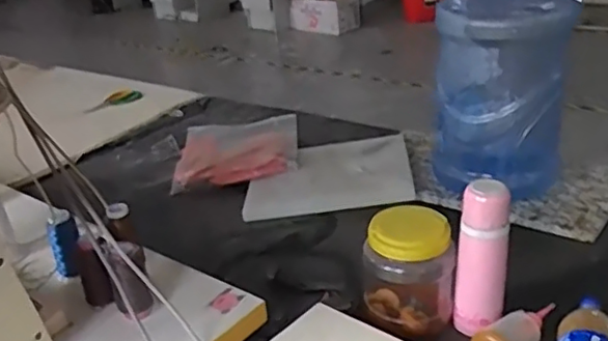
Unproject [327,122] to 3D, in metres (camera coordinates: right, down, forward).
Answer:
(0.057, -0.117, 1.641)

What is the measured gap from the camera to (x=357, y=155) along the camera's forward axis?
1.351 metres

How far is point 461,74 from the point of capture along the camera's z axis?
3.888ft

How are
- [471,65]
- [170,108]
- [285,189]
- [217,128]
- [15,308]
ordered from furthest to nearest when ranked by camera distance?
[170,108] > [217,128] > [285,189] > [471,65] > [15,308]

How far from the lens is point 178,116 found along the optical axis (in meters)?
1.775

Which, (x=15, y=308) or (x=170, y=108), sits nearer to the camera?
(x=15, y=308)

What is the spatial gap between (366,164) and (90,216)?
23.16 inches

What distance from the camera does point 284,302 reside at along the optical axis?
40.70 inches

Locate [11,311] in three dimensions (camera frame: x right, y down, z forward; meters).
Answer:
(-0.357, 0.172, 0.770)

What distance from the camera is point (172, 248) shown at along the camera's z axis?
1.194 meters

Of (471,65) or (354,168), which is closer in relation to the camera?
(471,65)

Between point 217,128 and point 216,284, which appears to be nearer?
point 216,284

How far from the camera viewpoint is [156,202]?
135.3cm

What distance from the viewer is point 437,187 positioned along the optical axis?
1.312 m

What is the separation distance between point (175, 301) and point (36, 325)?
20.4 centimetres

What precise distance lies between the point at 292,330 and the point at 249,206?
0.427 m

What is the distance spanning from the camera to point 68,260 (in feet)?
3.249

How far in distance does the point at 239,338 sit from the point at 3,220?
1.596 feet

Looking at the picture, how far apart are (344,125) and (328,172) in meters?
0.334

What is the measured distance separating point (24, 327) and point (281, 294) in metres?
0.413

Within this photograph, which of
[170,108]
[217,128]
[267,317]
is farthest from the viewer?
[170,108]

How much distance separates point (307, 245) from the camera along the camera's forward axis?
46.40 inches

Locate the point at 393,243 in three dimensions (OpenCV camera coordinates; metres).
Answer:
(0.129, 0.105, 0.937)
